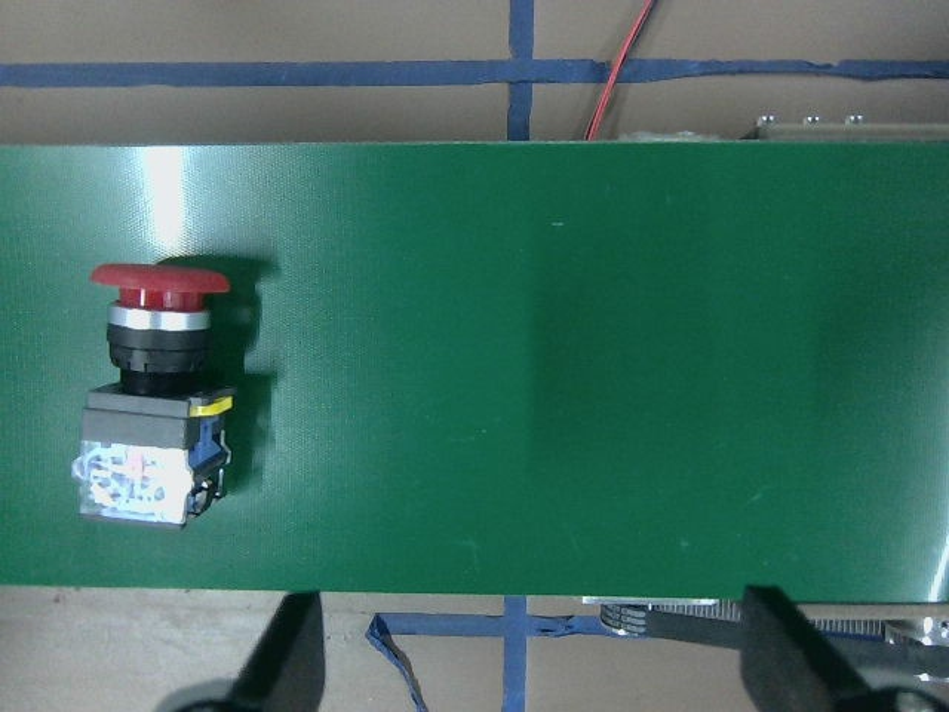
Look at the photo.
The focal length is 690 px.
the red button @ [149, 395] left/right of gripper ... left
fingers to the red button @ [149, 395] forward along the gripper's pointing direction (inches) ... 2.2
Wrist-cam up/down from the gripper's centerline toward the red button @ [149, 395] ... up
